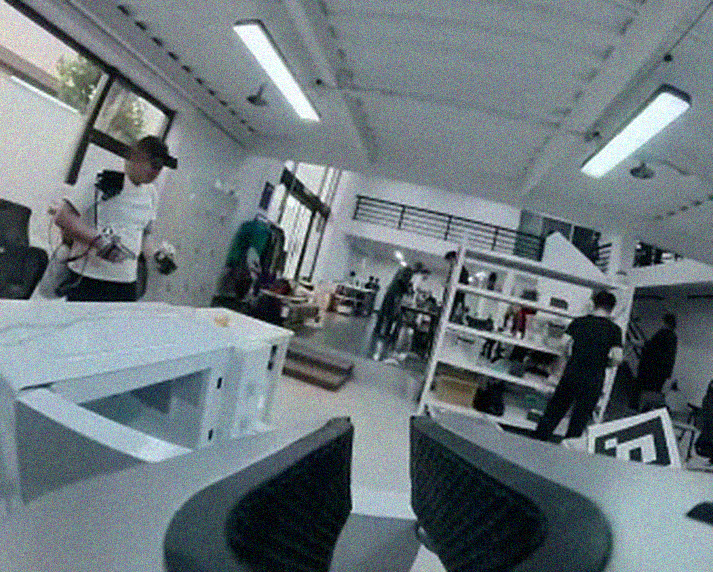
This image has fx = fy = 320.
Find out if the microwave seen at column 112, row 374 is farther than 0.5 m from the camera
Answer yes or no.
No.
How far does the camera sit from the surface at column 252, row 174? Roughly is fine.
About 4.9 m.
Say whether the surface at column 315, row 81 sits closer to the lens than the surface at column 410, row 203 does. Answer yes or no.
Yes.
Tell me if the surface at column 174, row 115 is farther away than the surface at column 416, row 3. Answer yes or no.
Yes.
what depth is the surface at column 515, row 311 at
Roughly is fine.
It's about 3.6 m away.
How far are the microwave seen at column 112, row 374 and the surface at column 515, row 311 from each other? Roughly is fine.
Looks like 3.9 m.
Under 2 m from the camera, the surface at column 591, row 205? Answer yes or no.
No.
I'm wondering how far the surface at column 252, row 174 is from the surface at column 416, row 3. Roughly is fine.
The distance is about 4.0 m.
